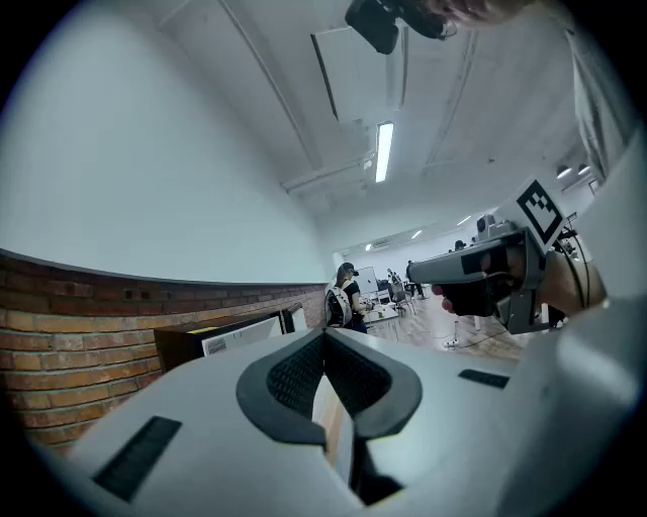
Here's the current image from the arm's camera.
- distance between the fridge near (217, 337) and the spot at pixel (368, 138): 7.0ft
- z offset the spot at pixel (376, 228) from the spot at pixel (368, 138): 6.0ft
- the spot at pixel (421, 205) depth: 10.2ft
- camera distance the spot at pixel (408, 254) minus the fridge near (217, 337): 14.1ft
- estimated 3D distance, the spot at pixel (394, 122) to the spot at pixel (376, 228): 7.4ft
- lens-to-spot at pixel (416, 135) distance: 6.3ft
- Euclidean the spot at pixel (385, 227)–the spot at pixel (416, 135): 6.4ft
